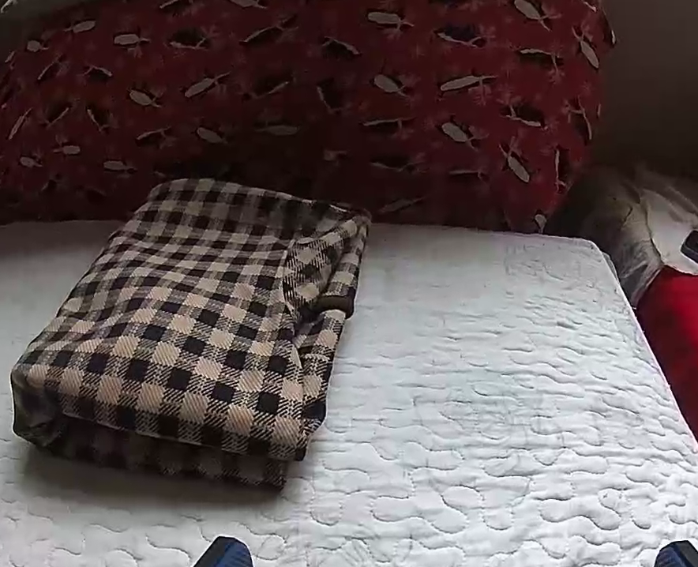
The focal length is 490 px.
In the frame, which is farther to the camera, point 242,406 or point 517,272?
point 517,272

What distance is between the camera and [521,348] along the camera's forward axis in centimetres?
39.0

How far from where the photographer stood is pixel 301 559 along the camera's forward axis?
0.817 feet

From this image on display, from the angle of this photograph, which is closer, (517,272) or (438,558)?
(438,558)

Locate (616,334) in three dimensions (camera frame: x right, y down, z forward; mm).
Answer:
(256, 41, 418)

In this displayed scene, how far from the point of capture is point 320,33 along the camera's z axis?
0.51 m

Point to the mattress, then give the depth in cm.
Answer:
(519, 493), 27.9 cm

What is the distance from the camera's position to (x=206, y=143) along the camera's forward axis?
0.59 meters

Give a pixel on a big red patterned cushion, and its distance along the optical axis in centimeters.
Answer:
(281, 91), 55.1 centimeters

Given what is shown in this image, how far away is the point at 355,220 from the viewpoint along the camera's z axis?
1.527 feet

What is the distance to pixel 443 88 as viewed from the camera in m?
0.54

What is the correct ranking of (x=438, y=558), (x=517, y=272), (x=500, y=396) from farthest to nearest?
(x=517, y=272)
(x=500, y=396)
(x=438, y=558)

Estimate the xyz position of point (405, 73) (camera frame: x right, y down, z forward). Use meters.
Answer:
(0.053, -0.247, 0.529)

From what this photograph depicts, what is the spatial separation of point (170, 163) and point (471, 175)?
38.8cm

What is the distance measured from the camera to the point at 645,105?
692 millimetres

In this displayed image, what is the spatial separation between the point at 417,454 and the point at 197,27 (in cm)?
53.0

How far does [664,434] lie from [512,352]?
0.483 ft

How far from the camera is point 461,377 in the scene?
0.36m

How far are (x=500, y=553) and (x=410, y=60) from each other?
50.3 centimetres
